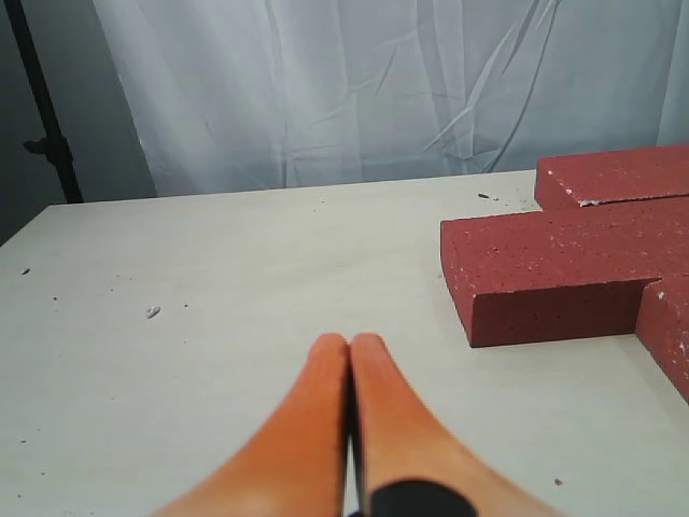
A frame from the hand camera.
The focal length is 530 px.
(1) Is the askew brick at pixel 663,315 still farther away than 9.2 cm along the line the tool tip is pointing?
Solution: Yes.
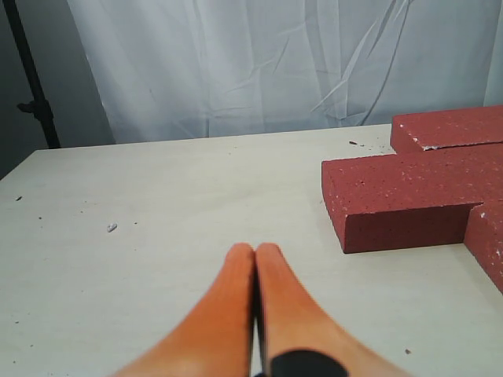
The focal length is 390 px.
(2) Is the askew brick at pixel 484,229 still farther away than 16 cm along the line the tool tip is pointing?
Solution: Yes.
